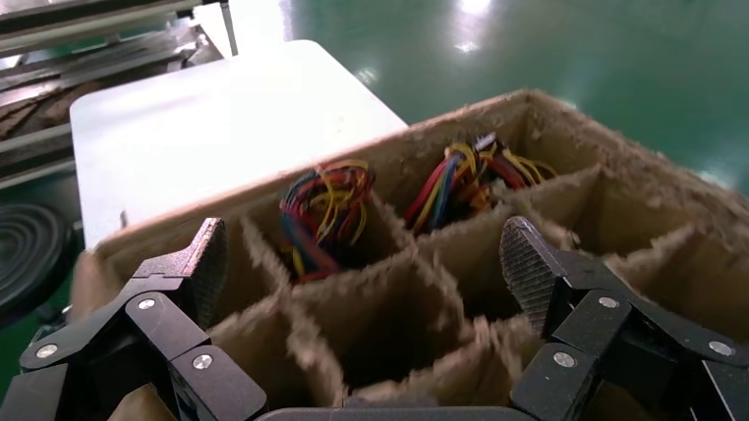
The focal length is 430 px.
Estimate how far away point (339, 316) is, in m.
0.289
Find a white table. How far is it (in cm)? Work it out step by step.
Position in the image: (210, 114)
Endpoints: (78, 175), (352, 75)
Apparent size = √((352 - 78)² + (175 - 75)²) = 292 px
True size ≈ 58.5 cm
Distance = focal length × true size / apparent size = 430 × 58.5 / 292 = 86.1 cm
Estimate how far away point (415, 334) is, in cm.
32.3
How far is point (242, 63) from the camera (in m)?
1.020
